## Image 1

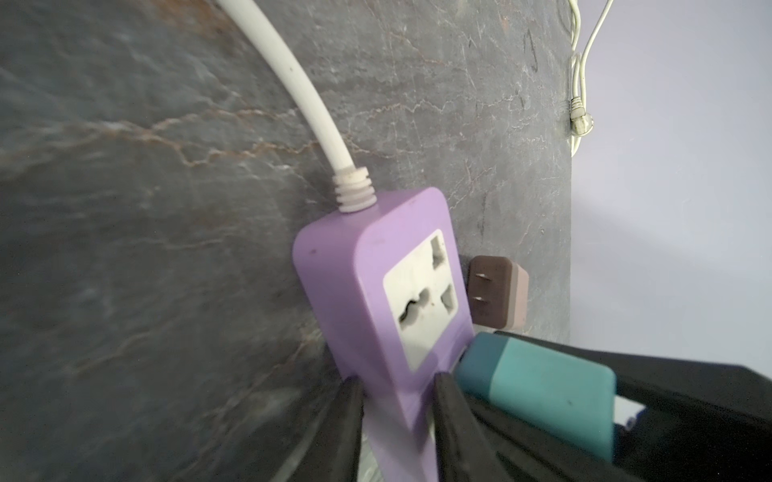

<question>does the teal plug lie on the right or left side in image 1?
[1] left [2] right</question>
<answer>[2] right</answer>
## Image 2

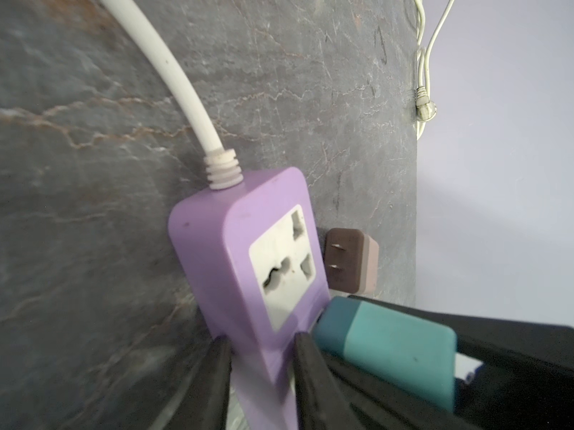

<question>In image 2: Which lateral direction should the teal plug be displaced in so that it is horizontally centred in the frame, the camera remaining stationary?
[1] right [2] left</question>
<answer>[2] left</answer>
